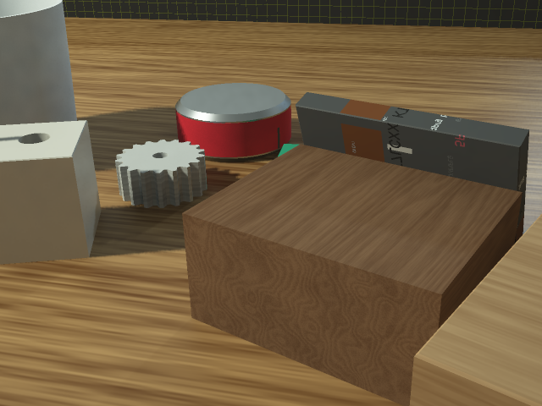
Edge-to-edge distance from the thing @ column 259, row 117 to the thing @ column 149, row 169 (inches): 0.8
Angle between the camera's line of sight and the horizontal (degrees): 26
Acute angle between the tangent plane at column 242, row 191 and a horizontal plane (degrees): 0
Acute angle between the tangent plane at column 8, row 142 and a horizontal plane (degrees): 0
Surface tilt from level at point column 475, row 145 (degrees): 72
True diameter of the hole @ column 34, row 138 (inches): 0.6
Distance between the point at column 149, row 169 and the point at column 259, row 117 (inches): 3.7
